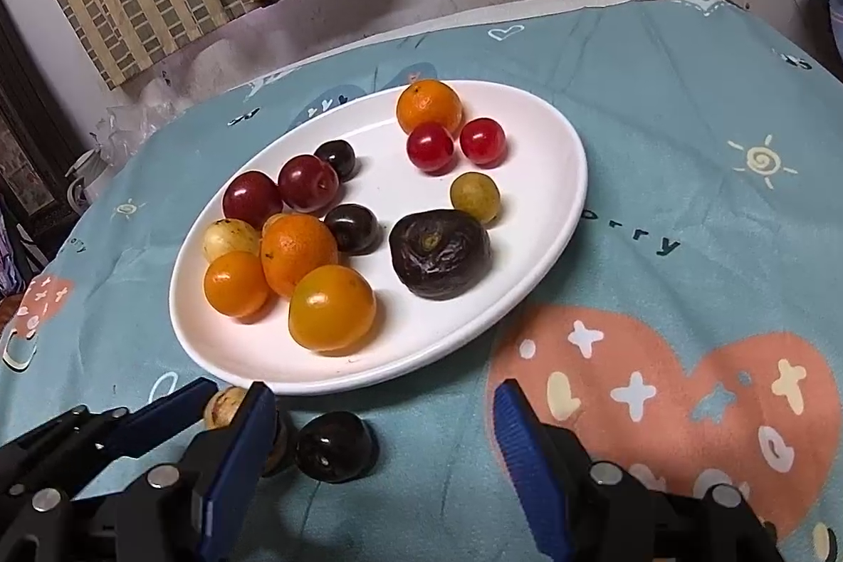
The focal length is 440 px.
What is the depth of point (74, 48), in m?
1.05
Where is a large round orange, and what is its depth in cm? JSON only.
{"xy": [426, 100], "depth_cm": 27.5}
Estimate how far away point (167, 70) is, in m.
1.11
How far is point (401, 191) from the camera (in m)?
0.27
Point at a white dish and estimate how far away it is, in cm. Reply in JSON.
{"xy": [541, 177], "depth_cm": 22.1}
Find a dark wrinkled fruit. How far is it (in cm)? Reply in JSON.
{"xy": [442, 251], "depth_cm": 19.3}
